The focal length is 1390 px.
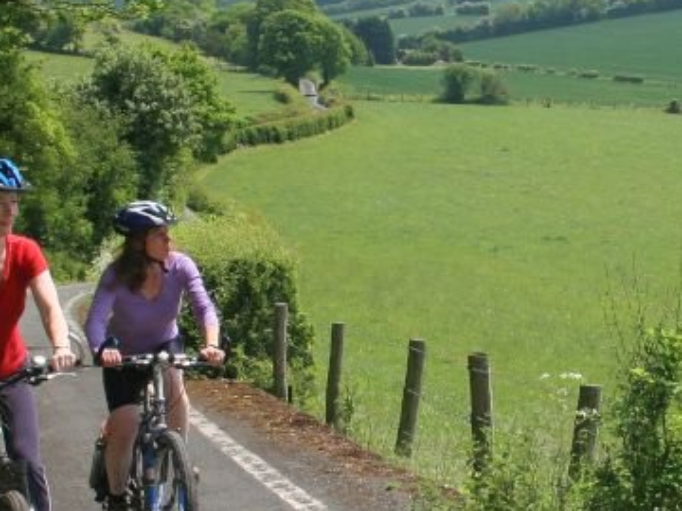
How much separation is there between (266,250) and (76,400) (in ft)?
9.30

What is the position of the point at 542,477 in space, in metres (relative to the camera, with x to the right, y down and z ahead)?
(1.20, 1.32, 8.18)

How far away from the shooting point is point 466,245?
51913mm

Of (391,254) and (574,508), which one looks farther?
(391,254)

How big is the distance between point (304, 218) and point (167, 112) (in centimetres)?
950

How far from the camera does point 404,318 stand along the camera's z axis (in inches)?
1474

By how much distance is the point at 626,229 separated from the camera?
5480cm

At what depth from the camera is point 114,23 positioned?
18464 mm

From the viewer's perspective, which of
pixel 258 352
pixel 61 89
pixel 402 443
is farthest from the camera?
pixel 61 89

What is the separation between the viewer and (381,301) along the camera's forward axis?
4021 cm

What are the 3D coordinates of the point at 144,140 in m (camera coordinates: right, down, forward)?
(-8.98, -5.28, 64.61)

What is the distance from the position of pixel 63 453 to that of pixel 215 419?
1356 millimetres

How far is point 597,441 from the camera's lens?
26.3 ft

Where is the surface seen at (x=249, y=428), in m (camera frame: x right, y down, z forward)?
(-0.80, 1.52, 12.29)

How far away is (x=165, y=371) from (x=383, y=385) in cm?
1781

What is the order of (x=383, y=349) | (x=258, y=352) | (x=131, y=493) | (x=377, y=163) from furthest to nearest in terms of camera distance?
1. (x=377, y=163)
2. (x=383, y=349)
3. (x=258, y=352)
4. (x=131, y=493)

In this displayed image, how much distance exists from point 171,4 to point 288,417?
7.14m

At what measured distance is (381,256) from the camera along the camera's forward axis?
49699mm

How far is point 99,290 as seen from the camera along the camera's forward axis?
297 inches

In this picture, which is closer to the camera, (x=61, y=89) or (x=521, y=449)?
(x=521, y=449)

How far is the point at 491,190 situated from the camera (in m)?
67.4

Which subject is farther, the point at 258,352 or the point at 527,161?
the point at 527,161

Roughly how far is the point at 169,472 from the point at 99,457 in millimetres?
726
